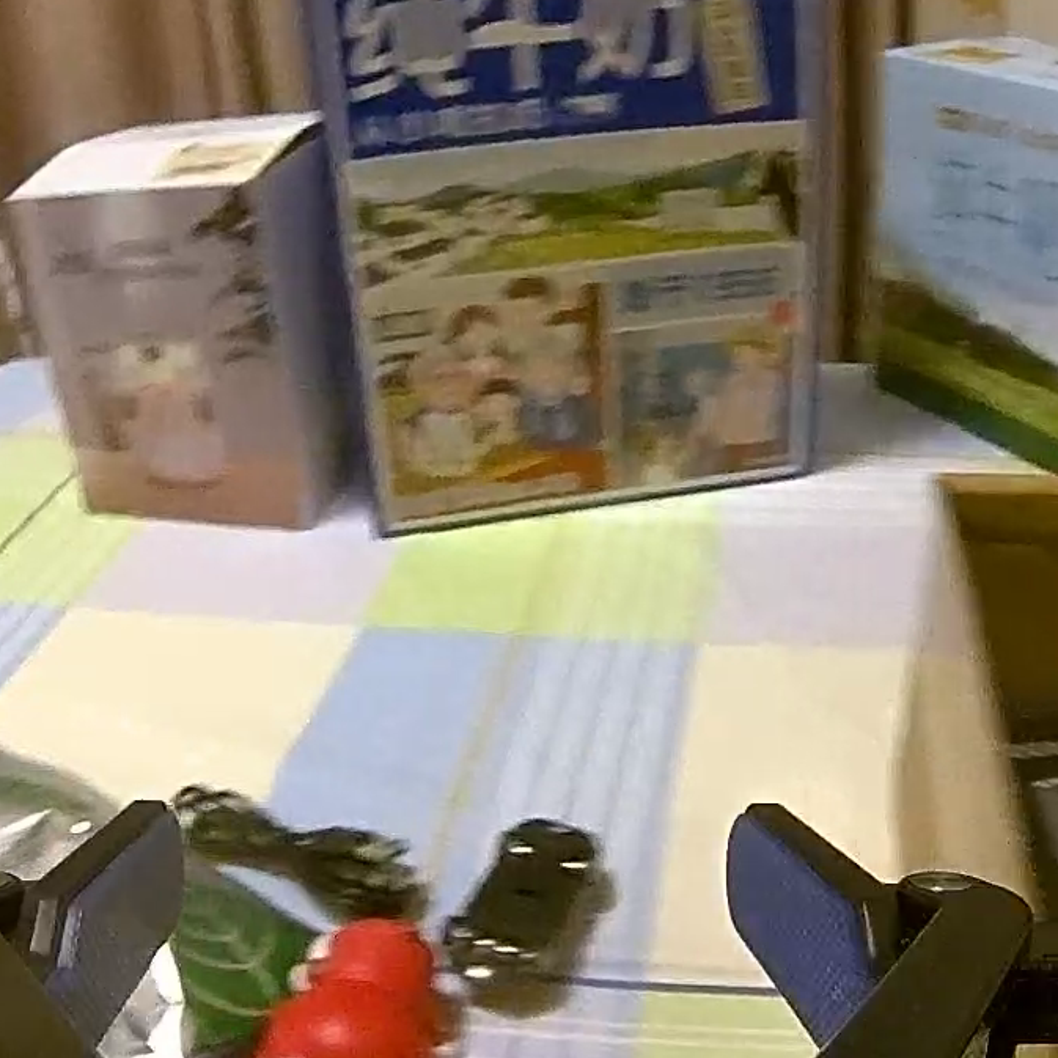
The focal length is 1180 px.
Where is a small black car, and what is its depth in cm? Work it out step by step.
Location: (514, 926)
Edge pixels: (478, 888), (578, 930)
Size in the image = √((578 - 478)² + (930 - 888)²) = 108 px
Actual size ≈ 3.4 cm
Depth = focal length · actual size / size in the image = 1180 · 3.4 / 108 = 37.1 cm
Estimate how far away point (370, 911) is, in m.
0.370
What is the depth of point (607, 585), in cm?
51.8
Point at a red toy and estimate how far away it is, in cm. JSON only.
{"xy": [357, 1047], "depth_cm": 28.5}
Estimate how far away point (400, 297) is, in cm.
50.5
